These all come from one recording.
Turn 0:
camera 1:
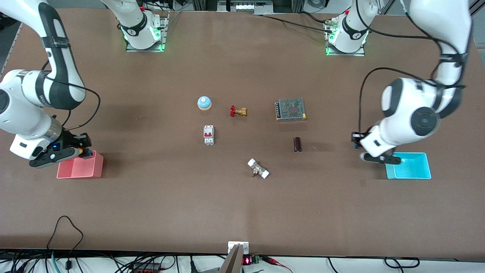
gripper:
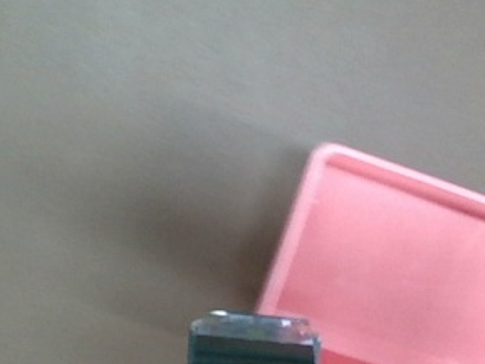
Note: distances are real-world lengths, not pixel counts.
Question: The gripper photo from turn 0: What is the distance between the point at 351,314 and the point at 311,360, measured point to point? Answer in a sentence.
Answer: I get 17.0 cm.

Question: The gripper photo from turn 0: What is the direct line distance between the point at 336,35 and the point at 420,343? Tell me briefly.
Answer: Close to 16.2 cm.

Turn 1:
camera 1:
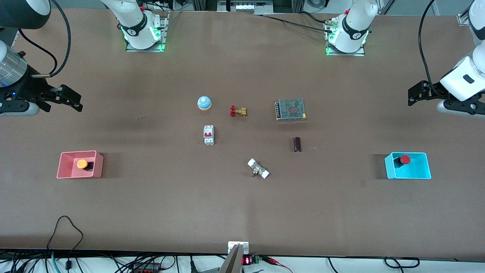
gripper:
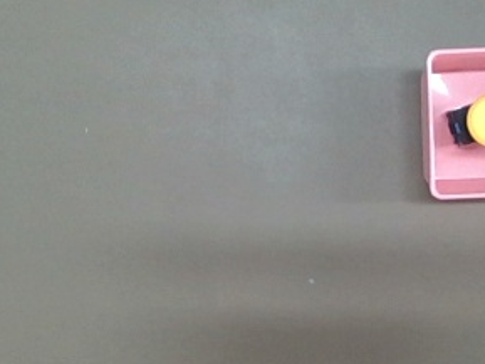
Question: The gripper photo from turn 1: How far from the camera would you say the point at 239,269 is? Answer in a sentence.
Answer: I'd estimate 55.7 cm.

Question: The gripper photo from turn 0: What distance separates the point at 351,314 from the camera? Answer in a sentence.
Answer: It's about 32.7 cm away.

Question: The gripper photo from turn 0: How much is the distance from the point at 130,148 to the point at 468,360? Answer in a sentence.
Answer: It comes to 20.5 cm.

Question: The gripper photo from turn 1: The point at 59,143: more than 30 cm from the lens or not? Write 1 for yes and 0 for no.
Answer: 1

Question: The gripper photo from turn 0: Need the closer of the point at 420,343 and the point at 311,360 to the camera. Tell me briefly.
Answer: The point at 311,360.

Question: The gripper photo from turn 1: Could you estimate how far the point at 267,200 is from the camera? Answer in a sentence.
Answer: That's 55.1 cm.

